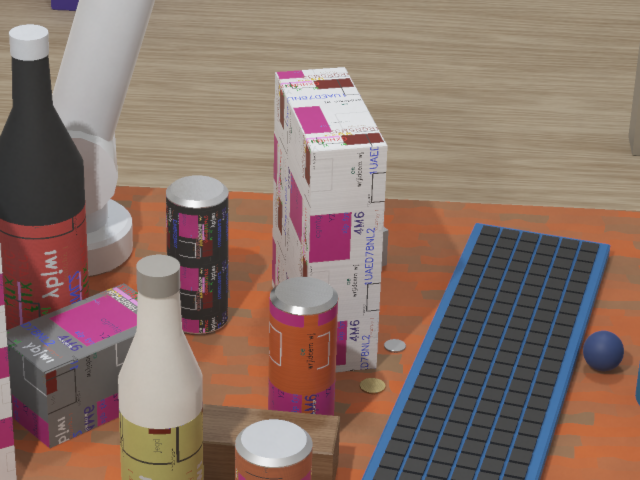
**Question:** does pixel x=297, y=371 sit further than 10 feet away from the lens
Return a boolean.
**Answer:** false

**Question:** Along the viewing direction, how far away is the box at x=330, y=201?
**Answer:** Around 4.9 feet.

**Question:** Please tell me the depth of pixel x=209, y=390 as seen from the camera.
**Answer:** Roughly 5.1 feet from the viewpoint.

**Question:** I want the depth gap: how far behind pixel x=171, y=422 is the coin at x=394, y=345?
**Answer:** Estimated 1.0 feet.

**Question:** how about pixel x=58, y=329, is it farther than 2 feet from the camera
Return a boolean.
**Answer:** true

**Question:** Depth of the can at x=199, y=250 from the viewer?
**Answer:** I'd estimate 5.2 feet.

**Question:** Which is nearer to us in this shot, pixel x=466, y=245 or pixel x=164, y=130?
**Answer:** That's pixel x=466, y=245.

